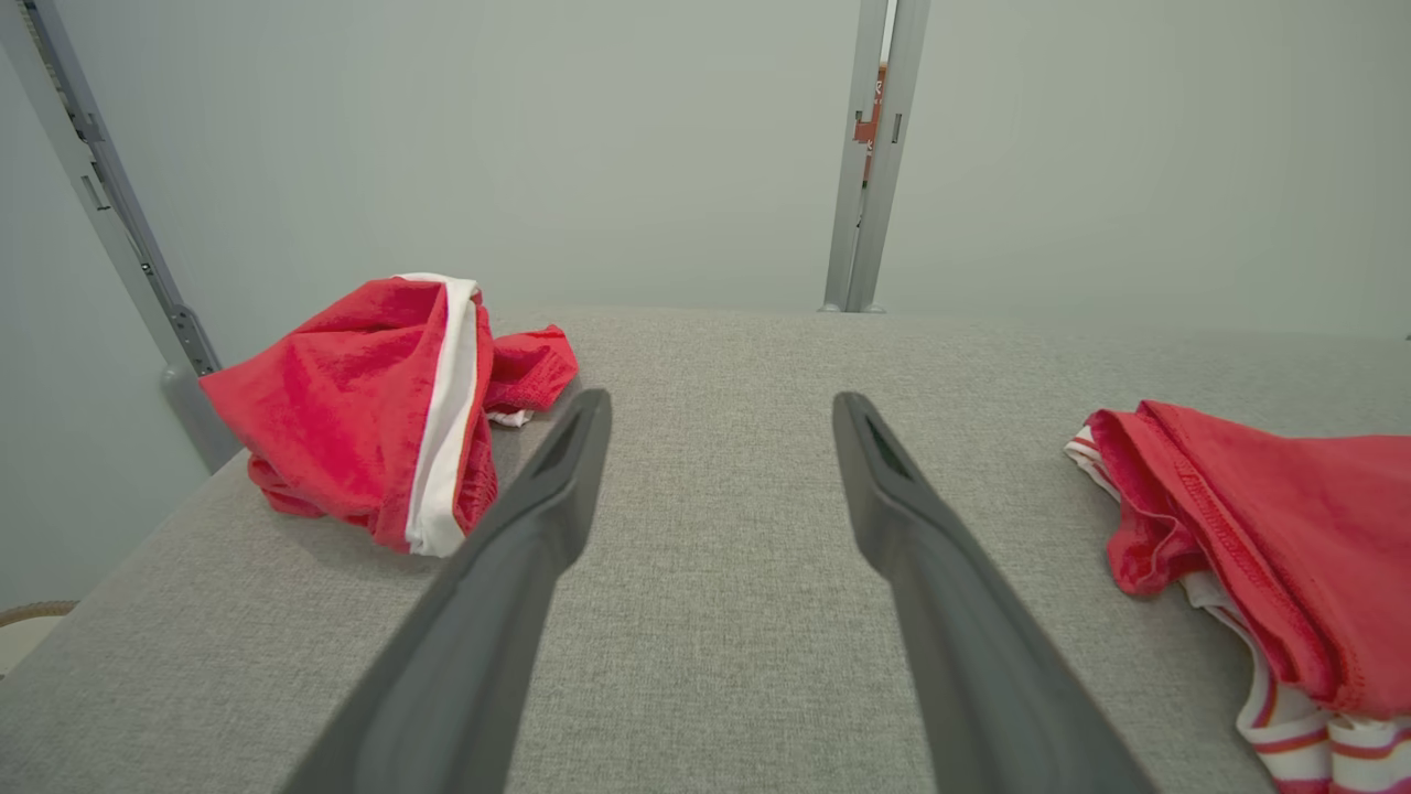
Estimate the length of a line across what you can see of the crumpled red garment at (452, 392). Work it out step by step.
Real size ~ 18.9 cm
Edges: (267, 500), (560, 330)
Size in the image = sqrt((560 - 267)**2 + (500 - 330)**2) = 339 px
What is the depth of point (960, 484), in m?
0.273
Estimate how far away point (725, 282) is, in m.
0.781
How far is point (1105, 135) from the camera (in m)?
0.670
